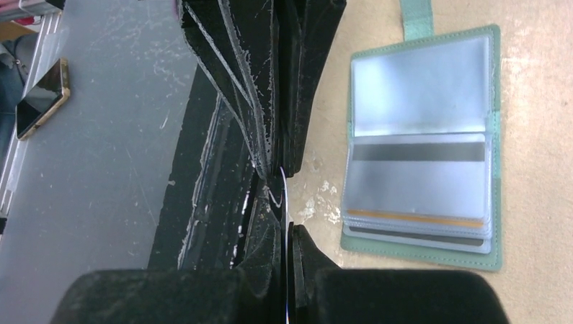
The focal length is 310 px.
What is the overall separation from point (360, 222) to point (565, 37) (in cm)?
17.5

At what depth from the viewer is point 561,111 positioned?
0.19 metres

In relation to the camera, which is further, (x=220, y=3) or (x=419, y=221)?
(x=419, y=221)

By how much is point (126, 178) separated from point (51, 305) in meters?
0.23

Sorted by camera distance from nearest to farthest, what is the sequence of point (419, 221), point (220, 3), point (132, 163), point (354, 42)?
point (220, 3)
point (419, 221)
point (354, 42)
point (132, 163)

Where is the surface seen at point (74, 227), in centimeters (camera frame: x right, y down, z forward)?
(-29.8, 9.3, 44.1)

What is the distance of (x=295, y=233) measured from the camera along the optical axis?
12.4cm

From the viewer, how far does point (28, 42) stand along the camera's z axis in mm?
734

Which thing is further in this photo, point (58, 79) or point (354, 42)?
point (58, 79)

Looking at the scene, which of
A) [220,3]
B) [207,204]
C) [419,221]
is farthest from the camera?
[207,204]

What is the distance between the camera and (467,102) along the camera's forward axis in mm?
200

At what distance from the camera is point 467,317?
0.03 meters

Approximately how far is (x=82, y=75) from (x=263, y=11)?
524 millimetres

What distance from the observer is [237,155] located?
0.31m

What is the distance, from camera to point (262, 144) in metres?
0.13

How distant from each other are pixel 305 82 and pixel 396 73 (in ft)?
0.45

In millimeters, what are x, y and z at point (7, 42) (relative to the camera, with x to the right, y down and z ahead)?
(-704, -303, 796)

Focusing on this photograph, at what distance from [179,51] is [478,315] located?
0.41 meters

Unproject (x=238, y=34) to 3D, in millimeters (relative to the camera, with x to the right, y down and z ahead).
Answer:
(-15, -40, 97)

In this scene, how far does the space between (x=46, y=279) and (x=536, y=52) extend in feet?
2.05

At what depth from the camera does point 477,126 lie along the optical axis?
0.20 meters

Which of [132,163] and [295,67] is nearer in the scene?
[295,67]

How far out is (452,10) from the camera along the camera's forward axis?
0.23 metres
